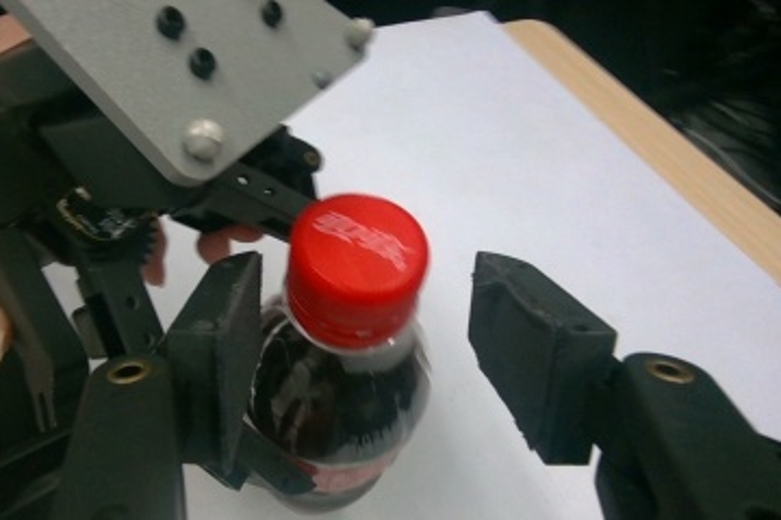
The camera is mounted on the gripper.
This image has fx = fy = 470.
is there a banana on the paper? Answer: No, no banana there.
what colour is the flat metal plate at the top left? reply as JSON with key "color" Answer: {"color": "grey"}
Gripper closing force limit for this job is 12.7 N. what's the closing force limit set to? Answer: 12.7 N
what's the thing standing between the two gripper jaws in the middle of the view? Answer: It's a plastic bottle of dark liquid with a screw cap on.
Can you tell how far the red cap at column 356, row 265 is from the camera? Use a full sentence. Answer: The scene depth at the red cap at column 356, row 265 is 3.3 inches.
